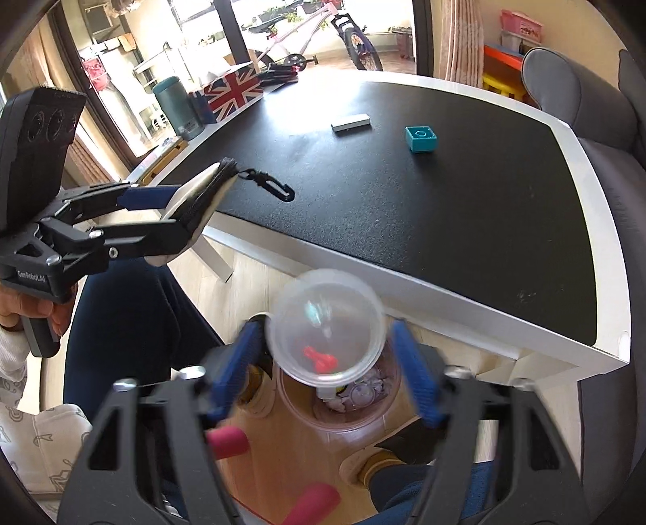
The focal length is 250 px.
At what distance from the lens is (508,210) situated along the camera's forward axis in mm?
201

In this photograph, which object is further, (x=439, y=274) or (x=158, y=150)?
(x=158, y=150)

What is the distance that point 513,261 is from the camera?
6.79 inches

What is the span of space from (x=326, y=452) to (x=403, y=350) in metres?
0.556

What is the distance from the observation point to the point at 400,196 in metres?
0.234

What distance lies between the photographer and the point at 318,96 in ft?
1.391

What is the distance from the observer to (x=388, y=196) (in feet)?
0.777

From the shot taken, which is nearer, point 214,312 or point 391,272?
point 391,272

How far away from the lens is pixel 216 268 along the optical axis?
71.8 cm

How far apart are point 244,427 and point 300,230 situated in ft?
1.894

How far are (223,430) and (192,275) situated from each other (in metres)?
0.557

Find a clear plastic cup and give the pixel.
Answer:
(327, 326)

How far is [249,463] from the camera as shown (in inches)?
18.26

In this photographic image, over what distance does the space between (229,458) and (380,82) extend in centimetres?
99.0

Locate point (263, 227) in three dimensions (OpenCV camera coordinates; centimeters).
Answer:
(-6.0, -3.5, 24.7)

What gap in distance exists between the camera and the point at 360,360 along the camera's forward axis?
10.4 centimetres

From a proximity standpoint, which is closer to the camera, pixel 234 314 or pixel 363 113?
pixel 363 113

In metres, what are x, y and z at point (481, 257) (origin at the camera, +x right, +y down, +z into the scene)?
(0.136, -0.003, 0.182)
